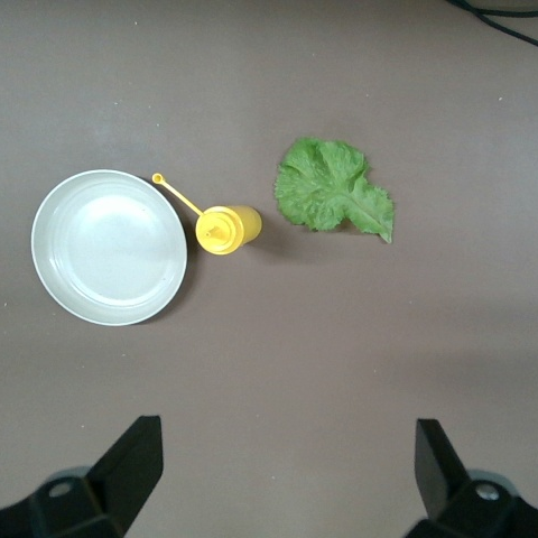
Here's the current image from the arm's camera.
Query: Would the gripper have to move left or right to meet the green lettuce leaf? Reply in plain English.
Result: The green lettuce leaf is positioned to the gripper's right.
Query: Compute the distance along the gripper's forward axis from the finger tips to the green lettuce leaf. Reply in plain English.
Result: For the fingertips to be even with the green lettuce leaf, the arm must advance 399 millimetres.
